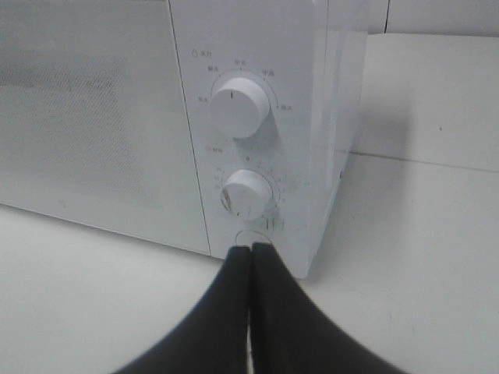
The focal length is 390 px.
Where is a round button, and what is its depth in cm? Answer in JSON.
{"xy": [239, 105], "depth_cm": 24.6}
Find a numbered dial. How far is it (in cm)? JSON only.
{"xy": [246, 191], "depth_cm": 28.4}
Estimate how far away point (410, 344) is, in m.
0.308
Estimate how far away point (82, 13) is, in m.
0.270
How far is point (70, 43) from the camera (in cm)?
28.9
